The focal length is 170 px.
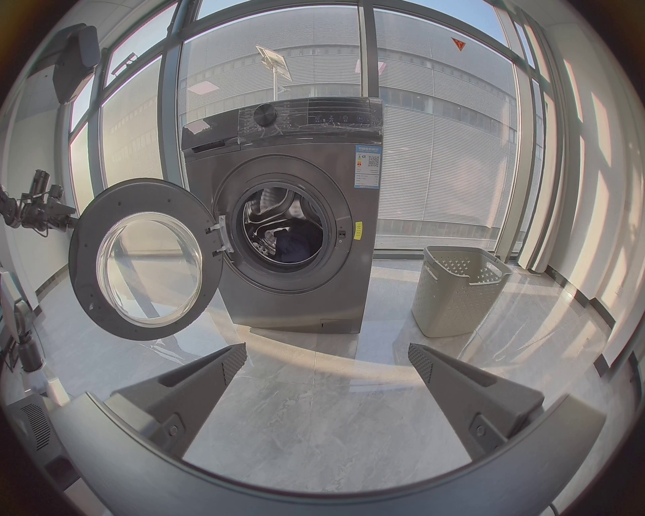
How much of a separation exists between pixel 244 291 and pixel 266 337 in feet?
0.781

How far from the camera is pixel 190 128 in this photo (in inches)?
14.15

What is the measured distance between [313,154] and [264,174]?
14.5 cm

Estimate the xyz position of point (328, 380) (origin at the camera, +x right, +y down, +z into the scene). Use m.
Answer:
(0.014, 0.439, 0.543)

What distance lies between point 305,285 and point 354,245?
0.221m

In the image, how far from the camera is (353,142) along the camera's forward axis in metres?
0.383

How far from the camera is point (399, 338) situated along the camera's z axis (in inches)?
27.35

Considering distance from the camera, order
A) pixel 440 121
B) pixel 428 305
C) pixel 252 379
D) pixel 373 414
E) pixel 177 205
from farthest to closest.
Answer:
pixel 440 121 → pixel 428 305 → pixel 252 379 → pixel 373 414 → pixel 177 205

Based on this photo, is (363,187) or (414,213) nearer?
(363,187)

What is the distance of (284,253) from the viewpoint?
0.617m

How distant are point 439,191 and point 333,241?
3.561 ft

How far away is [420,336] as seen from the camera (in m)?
0.691

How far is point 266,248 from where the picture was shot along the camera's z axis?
0.602 m

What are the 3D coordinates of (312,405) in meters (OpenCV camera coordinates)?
(-0.039, 0.484, 0.461)

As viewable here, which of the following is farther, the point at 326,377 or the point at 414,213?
the point at 414,213

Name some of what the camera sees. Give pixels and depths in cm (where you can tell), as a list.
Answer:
- basket [460, 289]: 52.8 cm
- open door [144, 258]

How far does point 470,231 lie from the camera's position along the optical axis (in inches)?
48.98

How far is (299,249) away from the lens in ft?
2.028
